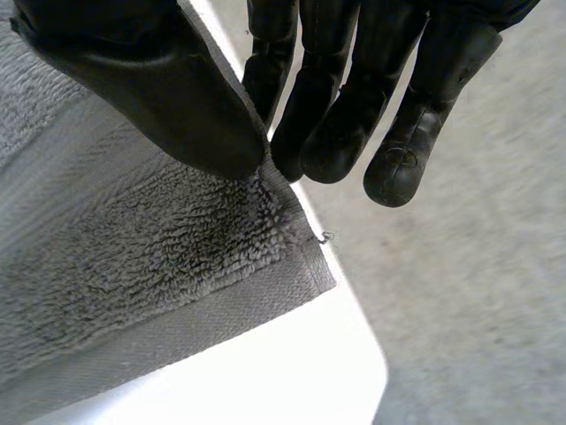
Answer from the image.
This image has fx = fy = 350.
Measured point to point, the surface at x=428, y=361 and the surface at x=562, y=230 are 0.328 m apart.
Of the surface at x=458, y=323 and the surface at x=255, y=380, the more remote from the camera is the surface at x=458, y=323.
From the lens, the surface at x=428, y=361 is about 0.666 m away.
From the lens, the surface at x=562, y=230 is about 0.538 m away.
The distance from the camera to the surface at x=343, y=357 is 0.588 m.
